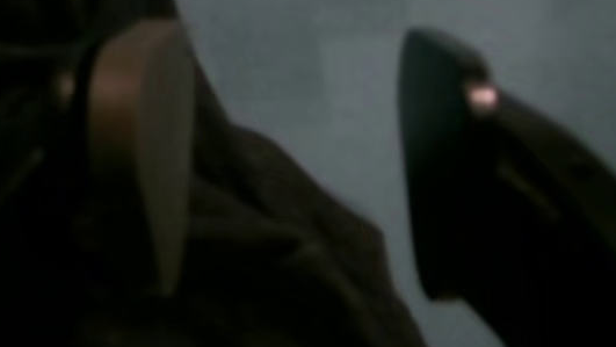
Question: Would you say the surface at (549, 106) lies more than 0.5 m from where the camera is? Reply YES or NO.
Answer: NO.

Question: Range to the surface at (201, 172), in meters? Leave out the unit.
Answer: 0.197

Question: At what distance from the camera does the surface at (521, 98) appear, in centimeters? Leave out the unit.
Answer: 21.7

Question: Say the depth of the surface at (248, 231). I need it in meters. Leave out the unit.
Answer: 0.174

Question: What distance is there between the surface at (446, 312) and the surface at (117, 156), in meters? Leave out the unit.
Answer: 0.154

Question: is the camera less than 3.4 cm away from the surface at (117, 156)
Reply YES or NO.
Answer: NO.

